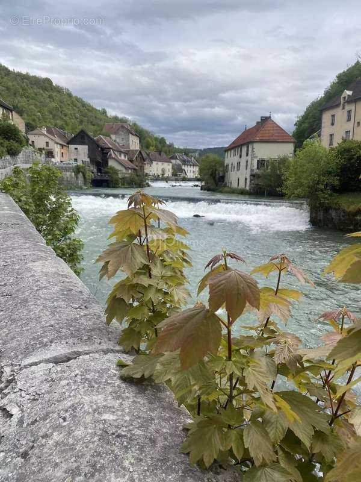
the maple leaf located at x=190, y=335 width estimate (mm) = 127
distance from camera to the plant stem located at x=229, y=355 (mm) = 1120
